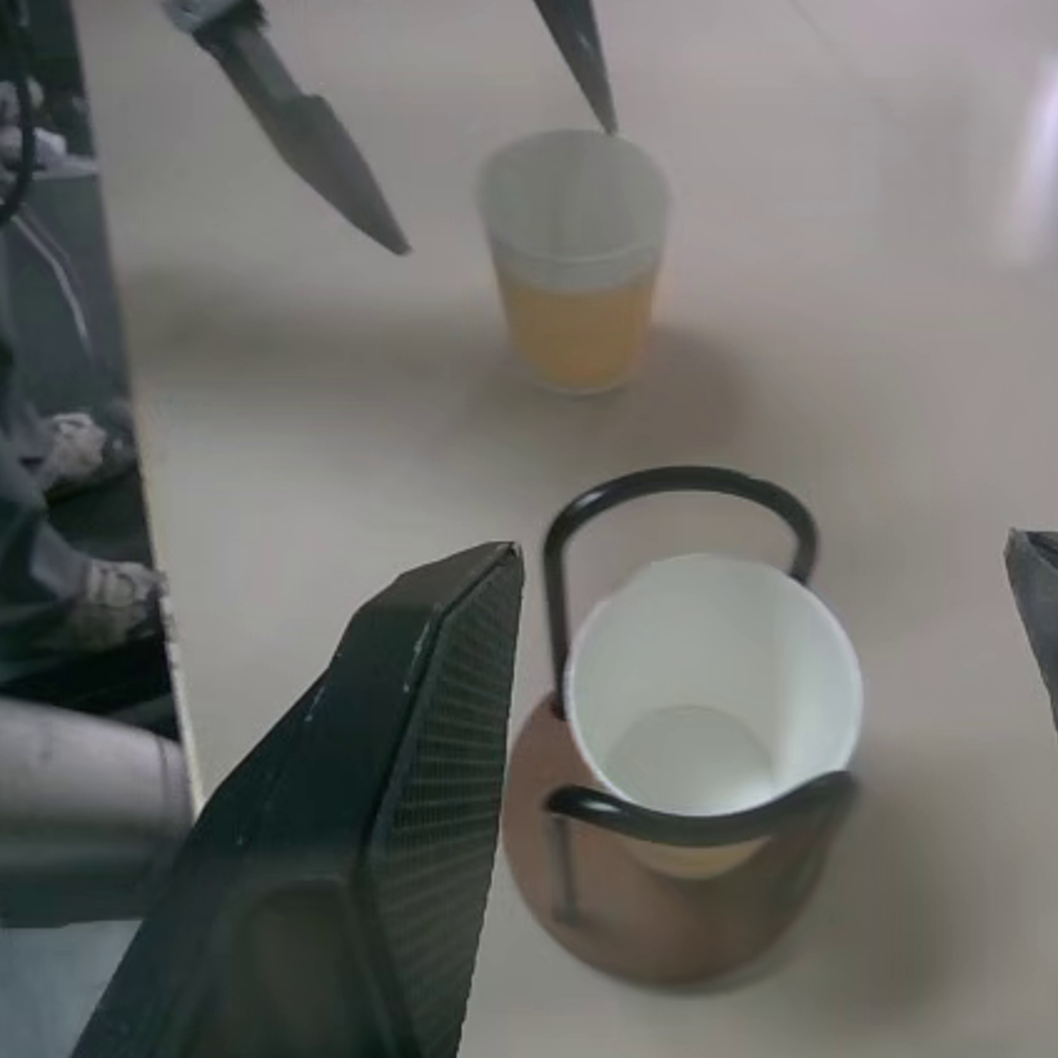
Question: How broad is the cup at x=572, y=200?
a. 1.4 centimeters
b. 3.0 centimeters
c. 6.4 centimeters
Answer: c

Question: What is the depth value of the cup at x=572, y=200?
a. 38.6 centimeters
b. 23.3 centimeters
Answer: a

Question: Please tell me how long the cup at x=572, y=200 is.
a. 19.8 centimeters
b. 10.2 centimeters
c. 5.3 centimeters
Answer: b

